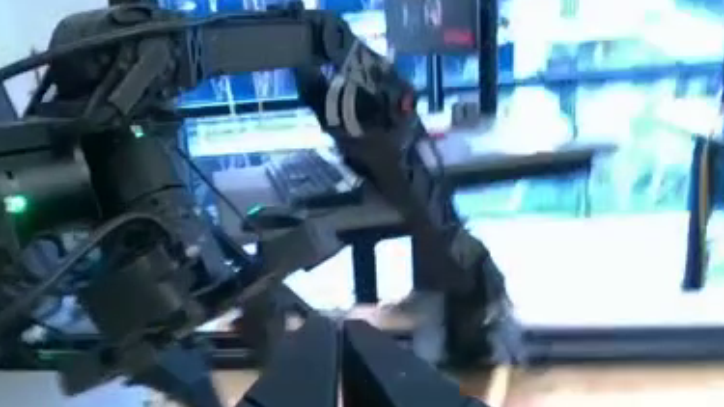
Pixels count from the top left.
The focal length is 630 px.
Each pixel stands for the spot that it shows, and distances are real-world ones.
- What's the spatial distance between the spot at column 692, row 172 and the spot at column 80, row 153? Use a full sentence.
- A straight line from the spot at column 692, row 172 to the spot at column 80, row 153 would be 2.608 m long.
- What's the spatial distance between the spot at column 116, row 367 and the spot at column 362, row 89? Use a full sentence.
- A straight line from the spot at column 116, row 367 to the spot at column 362, row 89 would be 0.293 m long.
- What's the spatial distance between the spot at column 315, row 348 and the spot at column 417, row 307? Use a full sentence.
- A straight line from the spot at column 315, row 348 to the spot at column 417, row 307 would be 0.814 m long.
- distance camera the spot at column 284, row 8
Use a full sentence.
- The distance from the camera to the spot at column 284, row 8 is 0.449 m.
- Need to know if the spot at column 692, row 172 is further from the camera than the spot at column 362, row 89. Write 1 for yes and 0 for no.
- 1
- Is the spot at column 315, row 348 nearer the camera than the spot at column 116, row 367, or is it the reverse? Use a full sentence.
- Of the two, the spot at column 315, row 348 and the spot at column 116, row 367, the one nearest the camera is the spot at column 315, row 348.
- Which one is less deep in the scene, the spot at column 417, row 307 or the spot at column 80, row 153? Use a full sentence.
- Measured from the camera, the closer of the spot at column 417, row 307 and the spot at column 80, row 153 is the spot at column 80, row 153.
